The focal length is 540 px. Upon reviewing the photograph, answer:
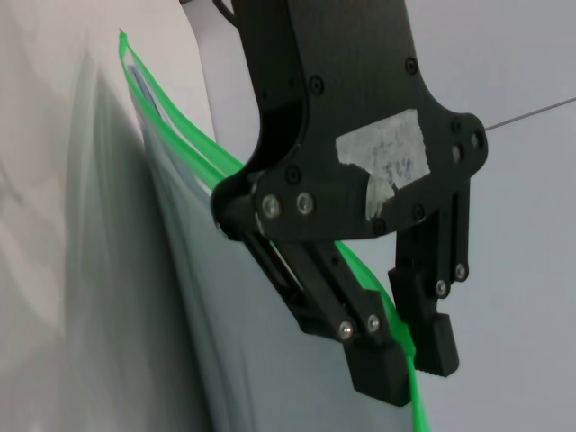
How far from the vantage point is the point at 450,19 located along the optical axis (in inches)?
21.94

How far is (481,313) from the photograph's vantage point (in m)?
0.440

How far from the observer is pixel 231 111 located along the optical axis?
637mm

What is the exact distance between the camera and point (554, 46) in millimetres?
510

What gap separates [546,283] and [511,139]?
0.139m

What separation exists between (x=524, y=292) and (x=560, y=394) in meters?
0.079

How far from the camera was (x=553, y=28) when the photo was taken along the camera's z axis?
1.692 ft

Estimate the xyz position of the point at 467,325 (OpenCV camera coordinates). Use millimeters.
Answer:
(139, 87, 439)

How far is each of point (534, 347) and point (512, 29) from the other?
303 mm

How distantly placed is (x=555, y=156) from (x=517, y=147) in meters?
0.032

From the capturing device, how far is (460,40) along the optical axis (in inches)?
21.51

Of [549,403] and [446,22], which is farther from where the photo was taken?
[446,22]

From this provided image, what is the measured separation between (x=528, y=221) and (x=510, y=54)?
0.555ft

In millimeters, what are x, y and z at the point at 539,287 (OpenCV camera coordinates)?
(196, 56, 439)

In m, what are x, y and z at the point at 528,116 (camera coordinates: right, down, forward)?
(0.214, -0.092, 0.503)

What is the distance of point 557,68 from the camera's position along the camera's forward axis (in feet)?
1.652

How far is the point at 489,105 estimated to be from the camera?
516mm

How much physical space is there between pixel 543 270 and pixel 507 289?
0.107ft

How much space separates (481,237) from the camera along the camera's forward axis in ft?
1.541
